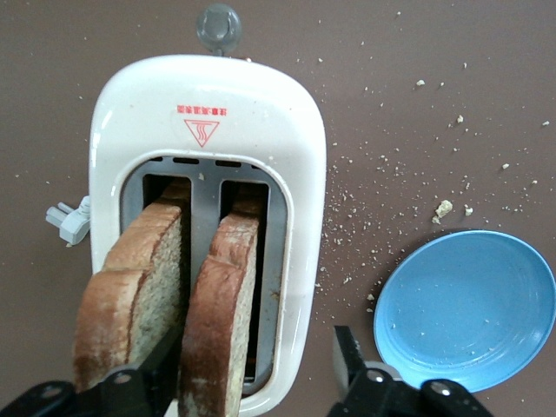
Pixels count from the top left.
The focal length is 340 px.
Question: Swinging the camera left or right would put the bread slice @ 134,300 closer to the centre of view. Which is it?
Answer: left

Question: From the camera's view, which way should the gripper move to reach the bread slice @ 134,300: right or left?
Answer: left

